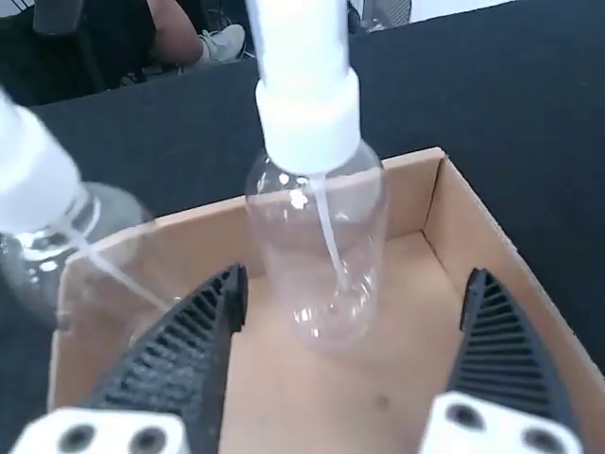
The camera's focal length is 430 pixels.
[request] How much farther from the camera is the spot at pixel (236, 68) than the spot at pixel (392, 242)?
Options: 9.5 centimetres | 2.2 centimetres | 4.6 centimetres
[reply] 9.5 centimetres
[request] Please report the distance between the lens and the spot at pixel (456, 388).
Options: 6.0 centimetres | 8.5 centimetres
[reply] 8.5 centimetres
[request] Depth-wise, which is further back, the spot at pixel (567, 49) or the spot at pixel (263, 281)?
Options: the spot at pixel (567, 49) | the spot at pixel (263, 281)
[reply] the spot at pixel (567, 49)
[request] So how far away from us is the spot at pixel (185, 185) in this picture?
Options: 12.2 centimetres | 24.3 centimetres
[reply] 24.3 centimetres
[request] In this picture, how far from the camera is the spot at pixel (415, 15)?
Options: 56.4 centimetres | 93.0 centimetres
[reply] 93.0 centimetres
